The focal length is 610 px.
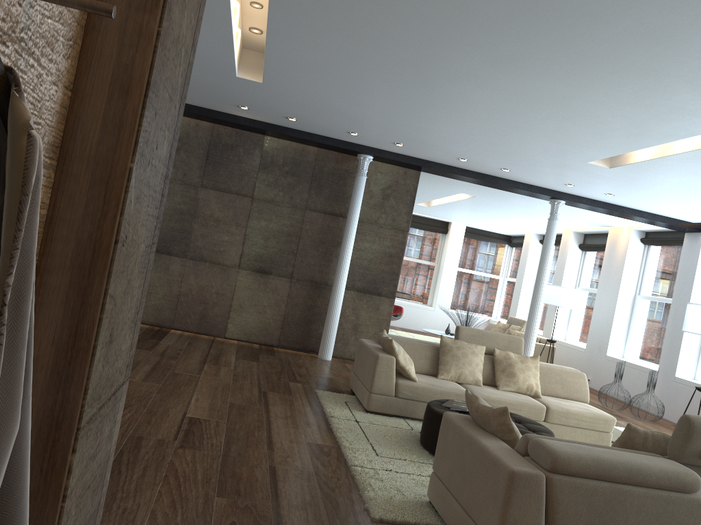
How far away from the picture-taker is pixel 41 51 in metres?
0.77

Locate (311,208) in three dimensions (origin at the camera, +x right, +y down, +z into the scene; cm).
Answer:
(-56, -76, 861)

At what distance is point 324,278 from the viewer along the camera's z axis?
8.68 meters

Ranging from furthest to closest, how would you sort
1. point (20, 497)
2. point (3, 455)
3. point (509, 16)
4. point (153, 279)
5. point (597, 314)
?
1. point (597, 314)
2. point (153, 279)
3. point (509, 16)
4. point (20, 497)
5. point (3, 455)

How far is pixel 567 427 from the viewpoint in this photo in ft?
19.8

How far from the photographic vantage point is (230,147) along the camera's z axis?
8.41m

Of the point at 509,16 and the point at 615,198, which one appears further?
the point at 615,198

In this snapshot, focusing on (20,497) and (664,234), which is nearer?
(20,497)

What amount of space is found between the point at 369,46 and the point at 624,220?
7.21 metres

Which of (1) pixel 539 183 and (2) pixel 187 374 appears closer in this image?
(2) pixel 187 374

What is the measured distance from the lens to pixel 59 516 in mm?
938

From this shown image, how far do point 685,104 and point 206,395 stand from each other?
175 inches

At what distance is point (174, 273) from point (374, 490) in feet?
17.7

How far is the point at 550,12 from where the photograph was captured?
346cm

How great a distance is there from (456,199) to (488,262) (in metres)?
5.12

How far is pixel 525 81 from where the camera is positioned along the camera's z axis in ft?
15.2

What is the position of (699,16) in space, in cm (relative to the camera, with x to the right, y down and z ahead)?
(183, -129, 318)

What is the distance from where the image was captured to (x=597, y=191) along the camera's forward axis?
8.20 metres

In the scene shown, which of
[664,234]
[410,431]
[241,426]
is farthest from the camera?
[664,234]

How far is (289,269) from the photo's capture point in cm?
859

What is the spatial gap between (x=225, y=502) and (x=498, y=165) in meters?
5.86

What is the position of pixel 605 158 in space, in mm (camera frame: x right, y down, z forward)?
(2694, -1103, 6413)

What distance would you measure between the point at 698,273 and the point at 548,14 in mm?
7190
